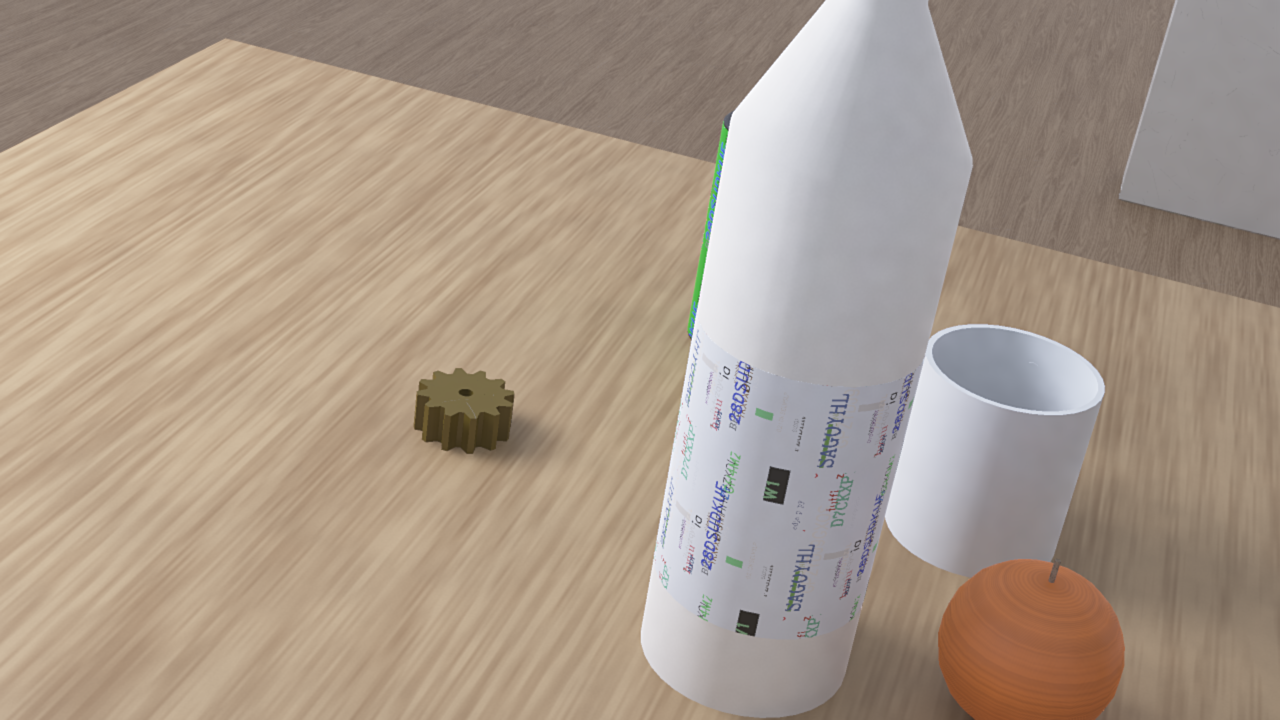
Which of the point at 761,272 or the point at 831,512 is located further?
the point at 831,512

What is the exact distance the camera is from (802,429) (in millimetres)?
627

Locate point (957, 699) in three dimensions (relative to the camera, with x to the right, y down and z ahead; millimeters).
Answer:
(128, 137, 695)

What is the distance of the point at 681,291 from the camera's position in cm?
102.0

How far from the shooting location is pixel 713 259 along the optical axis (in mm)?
632

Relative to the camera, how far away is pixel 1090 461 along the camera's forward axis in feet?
2.990

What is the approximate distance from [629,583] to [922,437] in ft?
0.500

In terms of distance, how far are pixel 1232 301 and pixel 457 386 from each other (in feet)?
1.802

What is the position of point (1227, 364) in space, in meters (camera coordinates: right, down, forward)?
(0.353, 0.003, 1.037)

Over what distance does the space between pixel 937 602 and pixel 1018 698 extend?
4.47 inches

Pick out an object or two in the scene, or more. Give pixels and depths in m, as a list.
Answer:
- mug [991,453]: 0.770 m

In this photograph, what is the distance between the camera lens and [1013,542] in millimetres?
792

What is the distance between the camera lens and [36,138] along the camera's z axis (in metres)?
1.081

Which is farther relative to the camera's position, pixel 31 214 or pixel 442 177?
pixel 442 177

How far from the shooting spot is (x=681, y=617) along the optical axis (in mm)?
686

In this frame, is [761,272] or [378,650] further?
[378,650]

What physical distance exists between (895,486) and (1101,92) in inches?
124.43

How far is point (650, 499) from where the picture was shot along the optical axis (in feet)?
2.693
